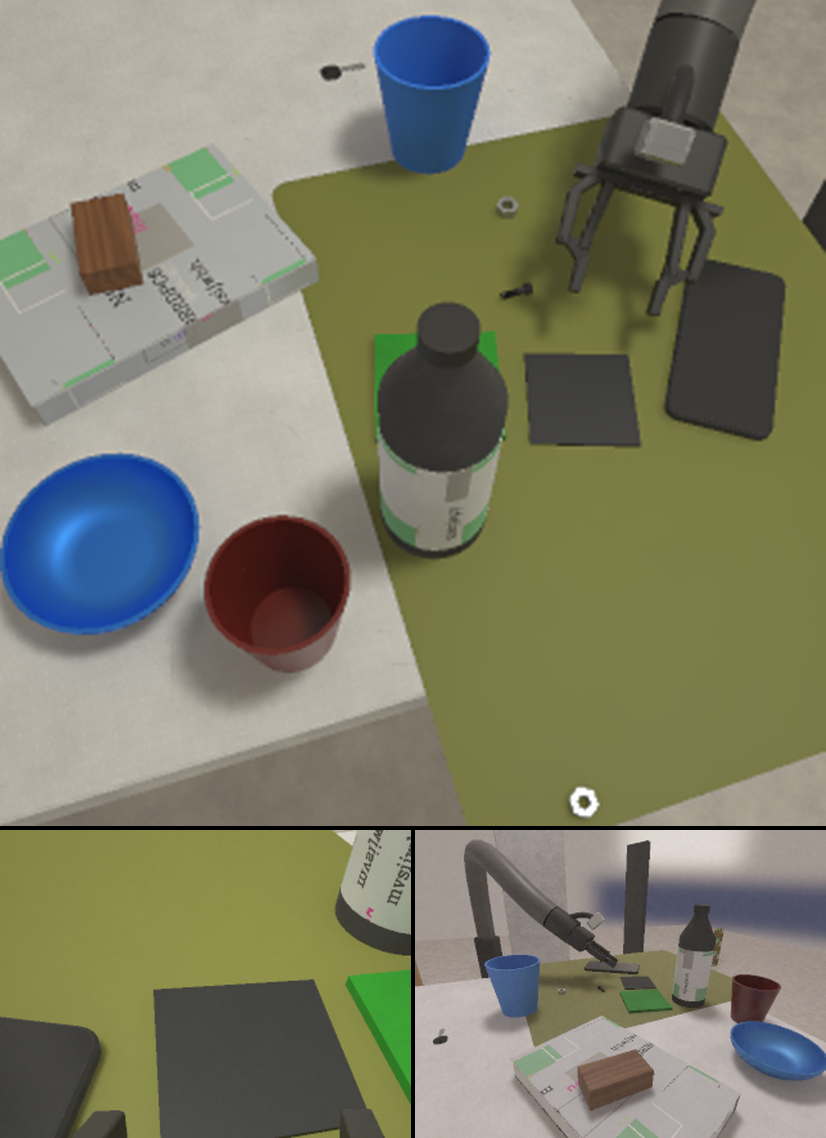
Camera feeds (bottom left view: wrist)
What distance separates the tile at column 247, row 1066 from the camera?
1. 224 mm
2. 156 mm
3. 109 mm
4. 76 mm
2
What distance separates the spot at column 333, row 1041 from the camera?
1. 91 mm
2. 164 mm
2
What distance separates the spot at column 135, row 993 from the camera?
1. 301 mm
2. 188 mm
2
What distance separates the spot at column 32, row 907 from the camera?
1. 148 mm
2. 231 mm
2
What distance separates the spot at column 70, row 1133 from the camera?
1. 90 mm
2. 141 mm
2
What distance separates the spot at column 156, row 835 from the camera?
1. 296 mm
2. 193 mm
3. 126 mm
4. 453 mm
1
